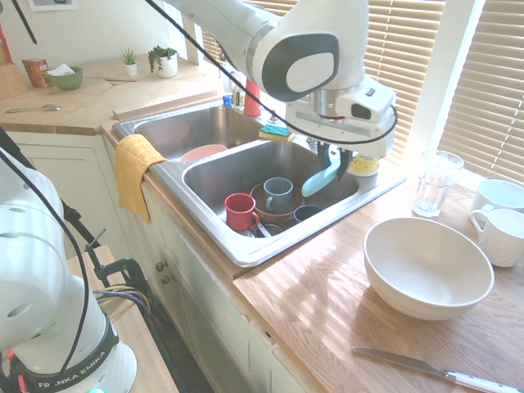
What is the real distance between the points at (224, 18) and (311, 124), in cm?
22.5
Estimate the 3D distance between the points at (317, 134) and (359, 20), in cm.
20.7
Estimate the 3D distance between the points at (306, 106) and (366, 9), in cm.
17.7
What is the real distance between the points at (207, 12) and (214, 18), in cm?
1.2
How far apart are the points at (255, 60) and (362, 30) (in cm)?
14.5
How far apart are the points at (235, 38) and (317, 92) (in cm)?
14.2
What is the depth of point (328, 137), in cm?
56.6
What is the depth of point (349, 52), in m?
0.428
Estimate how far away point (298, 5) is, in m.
0.397
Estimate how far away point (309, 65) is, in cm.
39.8
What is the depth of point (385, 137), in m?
0.489
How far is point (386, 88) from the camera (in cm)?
48.2
